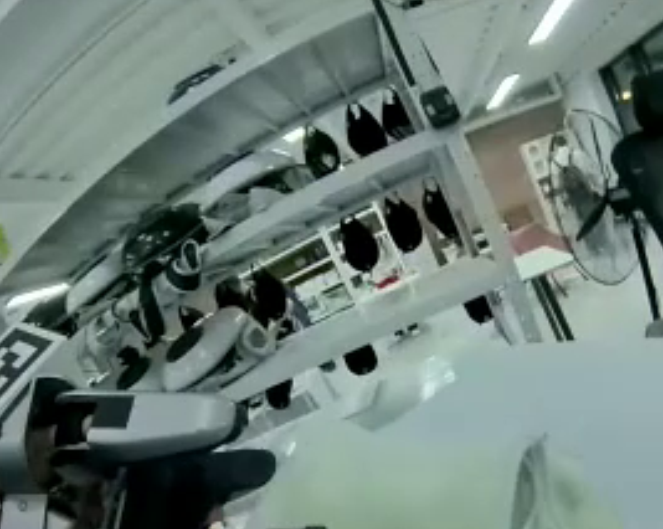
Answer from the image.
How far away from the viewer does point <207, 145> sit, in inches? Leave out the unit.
56.1
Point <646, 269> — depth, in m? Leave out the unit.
1.192
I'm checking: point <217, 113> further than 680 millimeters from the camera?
yes
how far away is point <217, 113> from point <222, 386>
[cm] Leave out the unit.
87.1
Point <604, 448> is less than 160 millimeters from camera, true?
no
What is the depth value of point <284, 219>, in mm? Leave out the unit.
1063
